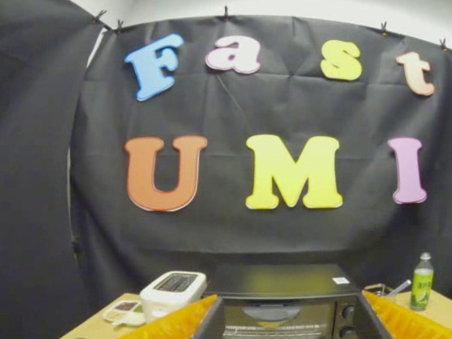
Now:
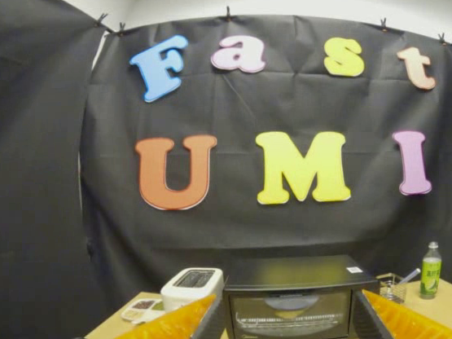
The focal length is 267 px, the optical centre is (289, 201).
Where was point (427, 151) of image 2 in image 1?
[424, 159]
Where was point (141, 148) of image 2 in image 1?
[130, 147]
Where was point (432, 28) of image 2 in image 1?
[434, 33]
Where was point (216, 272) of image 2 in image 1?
[199, 277]
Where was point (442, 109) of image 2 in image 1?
[440, 116]
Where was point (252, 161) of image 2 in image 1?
[242, 164]
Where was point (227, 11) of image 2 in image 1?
[225, 11]
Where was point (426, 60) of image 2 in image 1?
[425, 66]
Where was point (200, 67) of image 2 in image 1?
[194, 66]
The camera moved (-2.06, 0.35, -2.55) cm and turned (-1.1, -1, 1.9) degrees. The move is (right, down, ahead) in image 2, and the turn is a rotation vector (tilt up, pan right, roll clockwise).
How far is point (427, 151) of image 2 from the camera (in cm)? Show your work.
Same point in image 1: (424, 159)
Lens distortion: too large to triangulate
Depth ≈ 102.3 cm
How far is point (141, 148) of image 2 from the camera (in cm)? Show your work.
Same point in image 1: (130, 147)
Lens distortion: too large to triangulate
Depth ≈ 89.7 cm
